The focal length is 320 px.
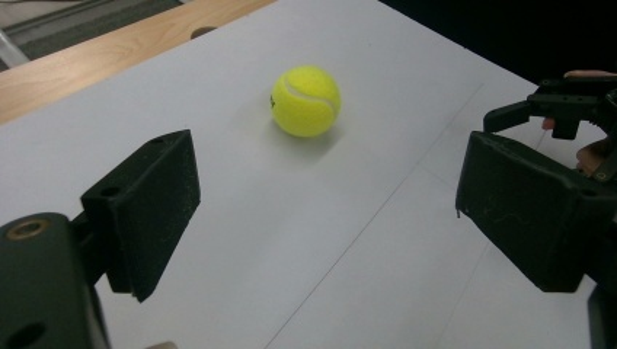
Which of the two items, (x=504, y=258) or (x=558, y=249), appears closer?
(x=558, y=249)

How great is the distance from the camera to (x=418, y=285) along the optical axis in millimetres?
252

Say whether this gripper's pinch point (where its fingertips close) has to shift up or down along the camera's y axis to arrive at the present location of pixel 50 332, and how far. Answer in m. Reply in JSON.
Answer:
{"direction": "down", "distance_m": 0.026}

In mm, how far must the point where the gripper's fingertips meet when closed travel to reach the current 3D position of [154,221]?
55

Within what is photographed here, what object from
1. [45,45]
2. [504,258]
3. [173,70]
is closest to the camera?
[504,258]

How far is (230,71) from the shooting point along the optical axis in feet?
1.187

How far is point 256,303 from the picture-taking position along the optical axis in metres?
0.225

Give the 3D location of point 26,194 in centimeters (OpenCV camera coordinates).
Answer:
(-22.2, 1.5, 24.7)

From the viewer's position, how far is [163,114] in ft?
1.024

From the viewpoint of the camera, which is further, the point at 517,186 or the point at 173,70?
the point at 173,70

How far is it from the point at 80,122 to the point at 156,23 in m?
0.208

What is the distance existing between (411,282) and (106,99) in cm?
33.3

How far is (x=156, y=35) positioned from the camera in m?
0.415

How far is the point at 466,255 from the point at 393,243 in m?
0.066

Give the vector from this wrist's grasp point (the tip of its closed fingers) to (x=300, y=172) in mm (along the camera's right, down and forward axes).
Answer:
(-12, 2, 187)

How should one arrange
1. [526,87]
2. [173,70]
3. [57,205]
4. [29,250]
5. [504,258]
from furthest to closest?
[526,87] → [173,70] → [504,258] → [57,205] → [29,250]

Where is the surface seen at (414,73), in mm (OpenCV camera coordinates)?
(137, -132, 409)

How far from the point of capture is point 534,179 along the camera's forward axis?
71mm

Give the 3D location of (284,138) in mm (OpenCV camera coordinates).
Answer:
(-24, -36, 315)

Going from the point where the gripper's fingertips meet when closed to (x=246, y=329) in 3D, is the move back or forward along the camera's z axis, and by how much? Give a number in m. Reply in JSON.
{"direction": "forward", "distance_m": 0.107}

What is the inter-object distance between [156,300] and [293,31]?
1.182ft

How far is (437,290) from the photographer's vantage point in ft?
0.827

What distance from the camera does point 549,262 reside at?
0.069m

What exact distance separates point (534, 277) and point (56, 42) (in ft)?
5.875

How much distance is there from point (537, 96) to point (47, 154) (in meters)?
0.447

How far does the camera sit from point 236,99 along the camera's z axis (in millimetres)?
337

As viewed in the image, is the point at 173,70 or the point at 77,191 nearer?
the point at 77,191
